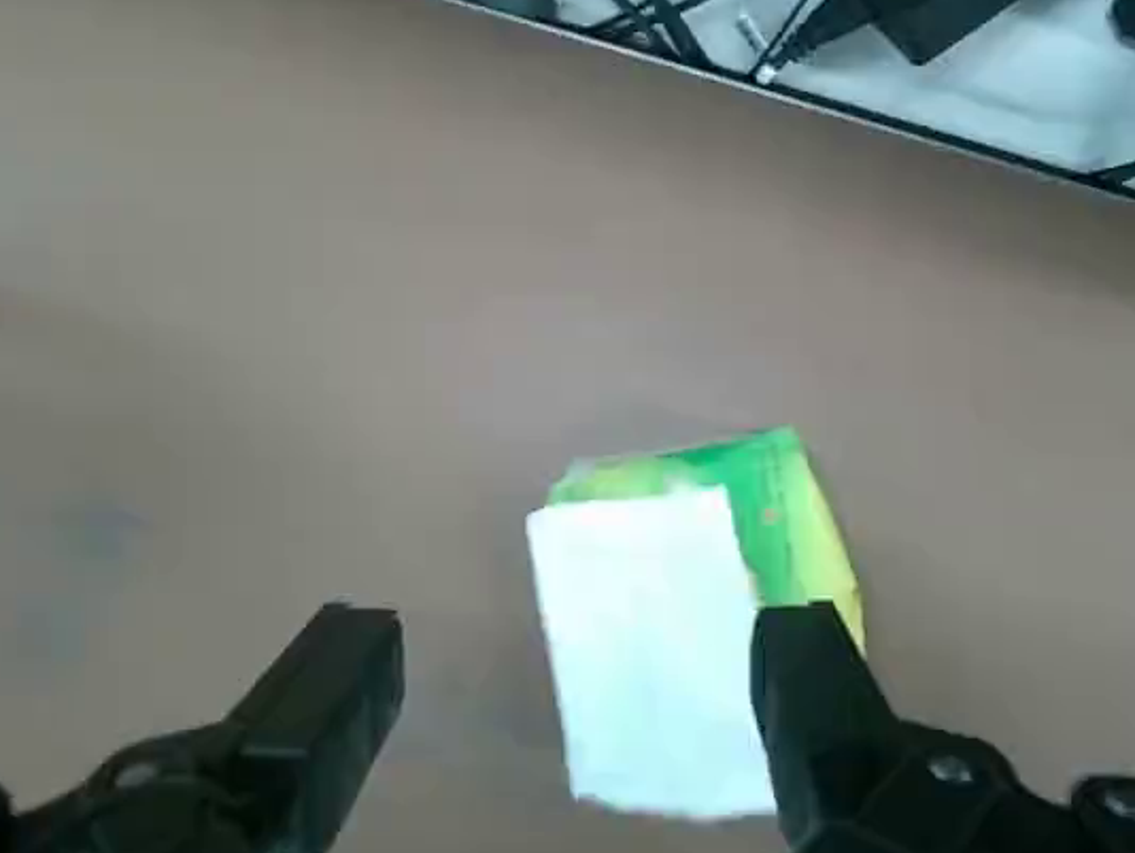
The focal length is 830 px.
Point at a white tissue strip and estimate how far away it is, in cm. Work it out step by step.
Position in the image: (640, 579)
Opposite edges: (632, 500), (671, 814)
Size in pixels = √((671 − 632)² + (814 − 500)²) = 316 px
Real size ≈ 10.8 cm
Distance = focal length × real size ÷ size in pixels = 830 × 10.8 ÷ 316 = 28.4 cm
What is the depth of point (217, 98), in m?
0.41
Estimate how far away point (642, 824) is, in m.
0.34
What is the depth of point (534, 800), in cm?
34.9
